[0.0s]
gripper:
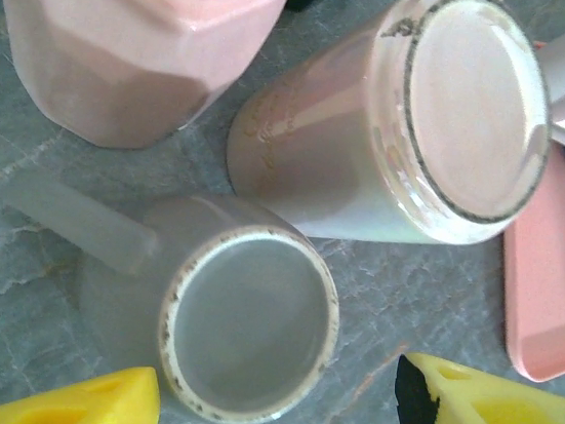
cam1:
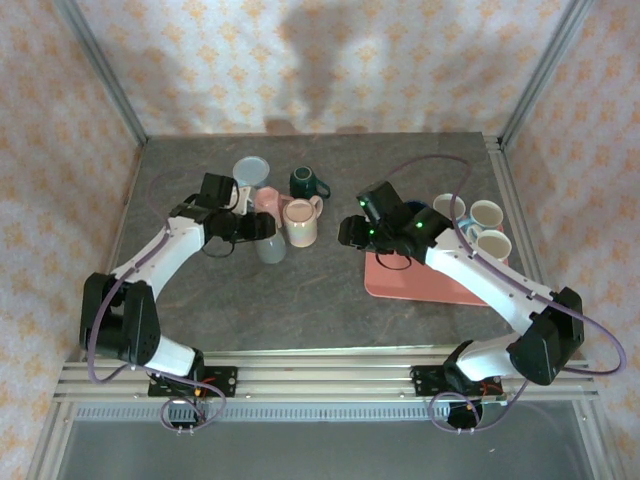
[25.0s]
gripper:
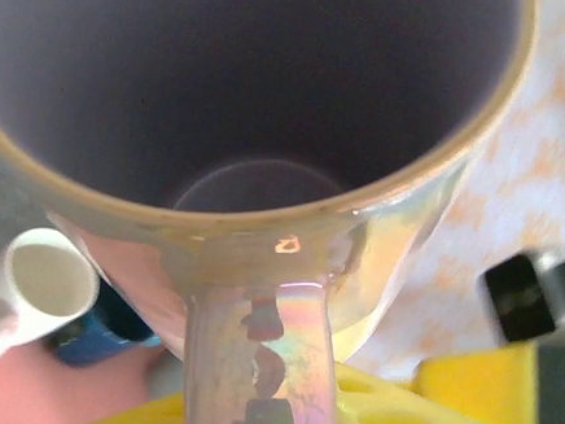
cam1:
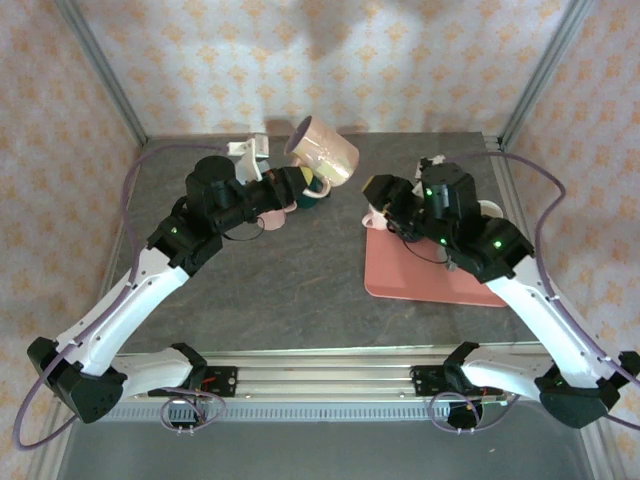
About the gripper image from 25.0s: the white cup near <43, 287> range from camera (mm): 418
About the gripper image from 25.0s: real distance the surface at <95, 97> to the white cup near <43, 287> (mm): 362
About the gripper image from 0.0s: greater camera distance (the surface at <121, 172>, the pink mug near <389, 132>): surface at <121, 172>
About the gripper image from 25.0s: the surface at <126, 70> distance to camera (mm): 114
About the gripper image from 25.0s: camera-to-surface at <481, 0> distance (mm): 92
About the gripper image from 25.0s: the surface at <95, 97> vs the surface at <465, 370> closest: surface at <95, 97>
